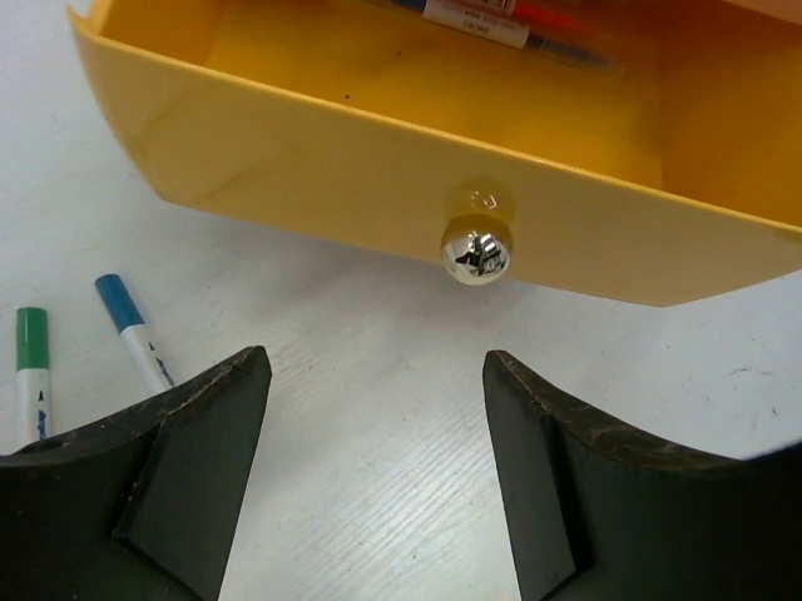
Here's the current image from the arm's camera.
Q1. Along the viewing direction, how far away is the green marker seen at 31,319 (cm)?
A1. Approximately 23.8 cm.

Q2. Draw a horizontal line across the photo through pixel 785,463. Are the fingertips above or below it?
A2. Above.

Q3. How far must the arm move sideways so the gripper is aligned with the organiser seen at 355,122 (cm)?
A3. Left: 0.4 cm.

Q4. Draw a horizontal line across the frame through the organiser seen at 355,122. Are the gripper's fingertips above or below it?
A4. Below.

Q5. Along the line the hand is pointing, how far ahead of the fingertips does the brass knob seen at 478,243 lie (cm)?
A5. Approximately 2.7 cm.

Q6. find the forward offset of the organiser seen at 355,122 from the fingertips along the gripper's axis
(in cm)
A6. Approximately 2.7 cm.

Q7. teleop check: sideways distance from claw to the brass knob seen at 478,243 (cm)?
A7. Right: 3.1 cm.

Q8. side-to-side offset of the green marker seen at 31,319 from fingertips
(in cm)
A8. Left: 17.1 cm.

